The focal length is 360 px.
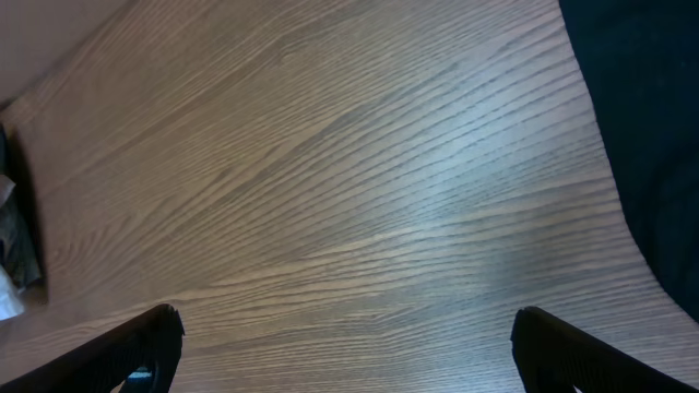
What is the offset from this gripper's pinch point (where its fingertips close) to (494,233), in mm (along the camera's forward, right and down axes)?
(201, 124, -3)

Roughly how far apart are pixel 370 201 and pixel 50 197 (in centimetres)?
53.0

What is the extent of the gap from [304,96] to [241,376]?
33.0cm

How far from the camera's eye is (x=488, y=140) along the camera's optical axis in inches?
11.53

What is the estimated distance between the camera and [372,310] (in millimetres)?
345

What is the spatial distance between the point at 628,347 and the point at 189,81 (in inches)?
19.49

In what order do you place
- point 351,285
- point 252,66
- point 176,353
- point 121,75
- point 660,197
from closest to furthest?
point 176,353
point 660,197
point 351,285
point 252,66
point 121,75

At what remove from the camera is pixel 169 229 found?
0.448 m

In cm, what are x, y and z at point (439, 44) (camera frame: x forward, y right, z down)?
(30.3, 8.0, -13.0)

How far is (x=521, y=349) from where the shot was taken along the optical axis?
91 millimetres

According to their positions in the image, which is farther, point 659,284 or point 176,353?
point 659,284

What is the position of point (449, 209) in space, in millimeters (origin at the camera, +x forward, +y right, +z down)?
(309, 90, 12)

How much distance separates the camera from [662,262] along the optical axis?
247 mm

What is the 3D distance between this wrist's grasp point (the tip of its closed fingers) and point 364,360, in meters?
0.289

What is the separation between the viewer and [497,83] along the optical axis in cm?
28.7

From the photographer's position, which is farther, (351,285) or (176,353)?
(351,285)

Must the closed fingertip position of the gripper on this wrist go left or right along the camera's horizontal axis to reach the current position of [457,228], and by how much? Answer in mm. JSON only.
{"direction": "right", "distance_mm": 96}

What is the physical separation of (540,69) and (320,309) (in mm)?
296

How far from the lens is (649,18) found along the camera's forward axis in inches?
9.25

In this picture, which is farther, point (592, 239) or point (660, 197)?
point (592, 239)

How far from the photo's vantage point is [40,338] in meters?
0.589

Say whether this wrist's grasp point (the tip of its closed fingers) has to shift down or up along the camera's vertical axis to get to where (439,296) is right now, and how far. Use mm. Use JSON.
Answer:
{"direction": "down", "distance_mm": 56}

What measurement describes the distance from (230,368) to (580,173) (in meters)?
0.419

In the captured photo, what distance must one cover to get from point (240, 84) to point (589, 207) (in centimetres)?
35.0

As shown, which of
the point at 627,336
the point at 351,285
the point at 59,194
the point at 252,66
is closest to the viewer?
the point at 627,336

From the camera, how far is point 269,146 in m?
0.379

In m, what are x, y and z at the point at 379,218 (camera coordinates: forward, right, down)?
(0.335, 0.031, 0.023)
